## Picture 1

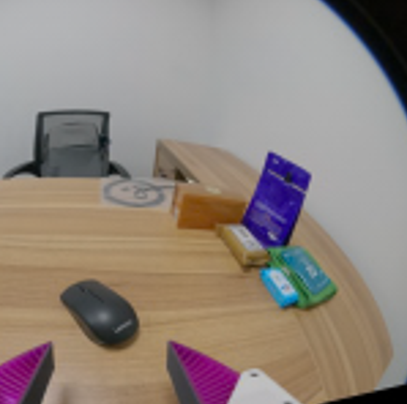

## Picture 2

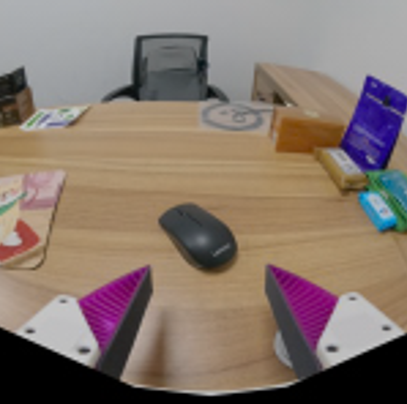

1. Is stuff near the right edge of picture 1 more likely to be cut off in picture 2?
yes
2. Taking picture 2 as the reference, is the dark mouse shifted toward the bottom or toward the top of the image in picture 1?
toward the bottom
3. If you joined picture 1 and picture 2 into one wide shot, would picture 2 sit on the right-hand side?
no
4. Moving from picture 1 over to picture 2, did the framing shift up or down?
down
